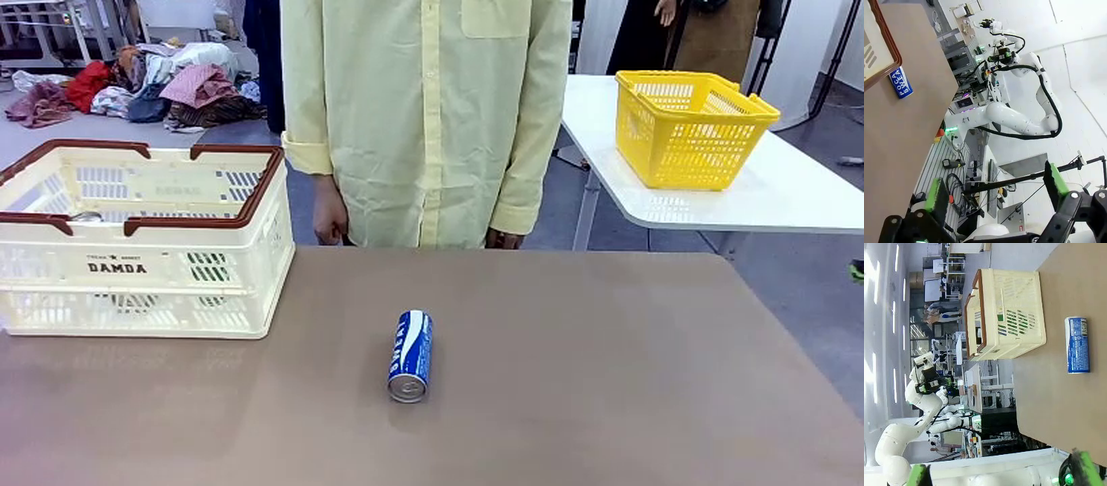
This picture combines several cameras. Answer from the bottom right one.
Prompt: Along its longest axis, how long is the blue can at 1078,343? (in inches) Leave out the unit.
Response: 5.2

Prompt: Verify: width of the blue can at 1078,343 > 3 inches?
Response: no

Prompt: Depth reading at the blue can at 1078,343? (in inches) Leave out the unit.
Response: 23.4

